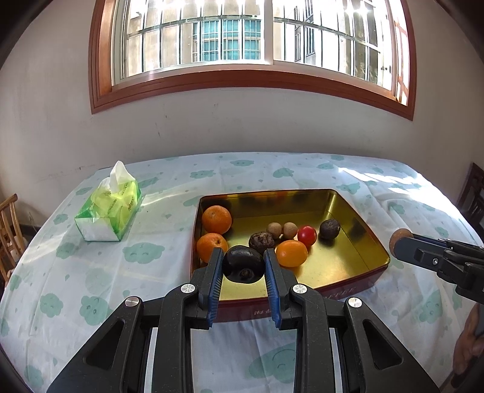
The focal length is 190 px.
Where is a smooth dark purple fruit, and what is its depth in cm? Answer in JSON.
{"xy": [243, 264], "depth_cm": 11.0}
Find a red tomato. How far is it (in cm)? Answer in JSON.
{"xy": [306, 236], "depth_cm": 25.0}
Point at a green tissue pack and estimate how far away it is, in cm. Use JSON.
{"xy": [109, 209], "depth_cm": 25.3}
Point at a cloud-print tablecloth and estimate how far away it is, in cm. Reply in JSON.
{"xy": [91, 272], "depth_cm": 20.2}
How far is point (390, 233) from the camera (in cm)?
26.9
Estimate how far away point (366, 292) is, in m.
0.186
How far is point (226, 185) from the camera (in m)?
0.414
